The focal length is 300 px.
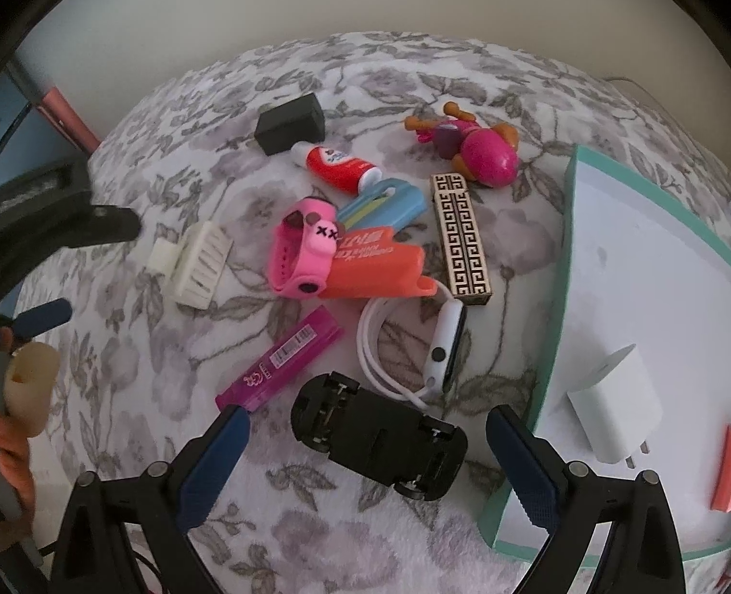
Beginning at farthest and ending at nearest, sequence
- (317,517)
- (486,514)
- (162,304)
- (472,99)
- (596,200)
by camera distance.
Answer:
(472,99) → (162,304) → (596,200) → (317,517) → (486,514)

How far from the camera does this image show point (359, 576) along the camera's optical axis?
0.101 meters

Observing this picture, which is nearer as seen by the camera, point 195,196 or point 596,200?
point 596,200

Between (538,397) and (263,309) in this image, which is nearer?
(538,397)

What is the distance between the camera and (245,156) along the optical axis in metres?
0.228

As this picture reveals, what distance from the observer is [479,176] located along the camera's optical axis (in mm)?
158

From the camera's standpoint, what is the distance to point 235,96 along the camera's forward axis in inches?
11.56

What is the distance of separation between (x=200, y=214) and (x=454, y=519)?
0.883ft

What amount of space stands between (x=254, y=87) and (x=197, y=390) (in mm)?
361

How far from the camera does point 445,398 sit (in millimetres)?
132

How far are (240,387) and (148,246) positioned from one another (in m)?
0.176

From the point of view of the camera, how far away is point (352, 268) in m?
0.124

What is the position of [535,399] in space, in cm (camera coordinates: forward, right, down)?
(10.7, 7.4, 4.3)

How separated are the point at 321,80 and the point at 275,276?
0.806 ft

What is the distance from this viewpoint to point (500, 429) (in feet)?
0.293

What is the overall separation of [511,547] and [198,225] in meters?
0.261

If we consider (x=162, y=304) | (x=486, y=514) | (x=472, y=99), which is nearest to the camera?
(x=486, y=514)

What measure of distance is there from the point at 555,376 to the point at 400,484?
92 mm

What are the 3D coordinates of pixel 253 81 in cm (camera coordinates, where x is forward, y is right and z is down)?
(30.4, -15.0, -29.7)

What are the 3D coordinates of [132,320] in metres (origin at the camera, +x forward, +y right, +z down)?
(0.184, -0.188, 0.014)

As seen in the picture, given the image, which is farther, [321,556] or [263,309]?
[263,309]

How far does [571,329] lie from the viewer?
129 millimetres

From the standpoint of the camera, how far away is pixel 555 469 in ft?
0.196
